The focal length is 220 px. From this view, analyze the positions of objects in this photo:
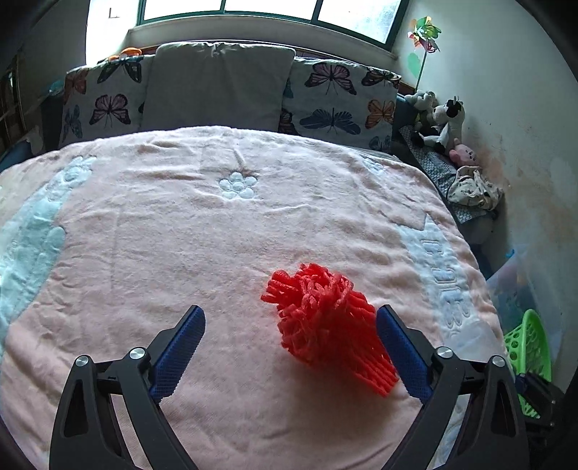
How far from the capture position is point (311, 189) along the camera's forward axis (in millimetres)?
244

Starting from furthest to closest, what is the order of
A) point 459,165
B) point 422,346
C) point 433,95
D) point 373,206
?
point 433,95
point 459,165
point 373,206
point 422,346

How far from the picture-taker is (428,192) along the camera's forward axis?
31.3cm

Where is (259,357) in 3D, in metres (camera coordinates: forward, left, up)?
(0.132, 0.019, -0.073)

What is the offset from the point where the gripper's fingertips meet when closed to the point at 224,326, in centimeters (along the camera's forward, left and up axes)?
(0.9, 4.3, -2.0)

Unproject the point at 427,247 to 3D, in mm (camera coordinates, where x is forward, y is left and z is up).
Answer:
(235, -171, -2)

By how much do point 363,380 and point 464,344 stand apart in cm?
14.9

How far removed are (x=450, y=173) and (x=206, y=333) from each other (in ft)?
3.638

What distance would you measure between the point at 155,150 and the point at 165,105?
686mm

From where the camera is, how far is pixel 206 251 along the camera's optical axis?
0.560 ft

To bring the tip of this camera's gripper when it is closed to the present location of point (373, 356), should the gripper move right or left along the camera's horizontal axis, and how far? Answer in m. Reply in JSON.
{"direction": "right", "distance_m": 0.054}

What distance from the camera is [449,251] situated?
0.242 metres

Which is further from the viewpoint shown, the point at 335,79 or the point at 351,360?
the point at 335,79

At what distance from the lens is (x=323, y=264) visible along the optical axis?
0.186 metres

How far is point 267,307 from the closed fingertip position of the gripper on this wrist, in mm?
29

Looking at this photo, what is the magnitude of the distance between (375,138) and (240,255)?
100.7cm

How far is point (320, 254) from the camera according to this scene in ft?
0.630

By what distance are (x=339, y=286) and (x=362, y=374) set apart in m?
0.060

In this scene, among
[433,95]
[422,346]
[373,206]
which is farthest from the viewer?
[433,95]

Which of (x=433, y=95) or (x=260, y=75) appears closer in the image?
(x=260, y=75)

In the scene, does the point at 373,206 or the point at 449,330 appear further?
the point at 373,206

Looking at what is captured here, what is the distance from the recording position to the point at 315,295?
0.352 feet

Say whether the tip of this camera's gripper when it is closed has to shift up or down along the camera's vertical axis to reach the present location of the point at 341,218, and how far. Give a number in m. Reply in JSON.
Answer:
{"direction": "up", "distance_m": 0.063}

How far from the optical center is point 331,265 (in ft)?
0.612

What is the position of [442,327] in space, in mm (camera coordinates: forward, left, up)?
(172, -154, -81)

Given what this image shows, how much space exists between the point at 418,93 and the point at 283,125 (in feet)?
2.739

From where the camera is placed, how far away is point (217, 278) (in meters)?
0.159
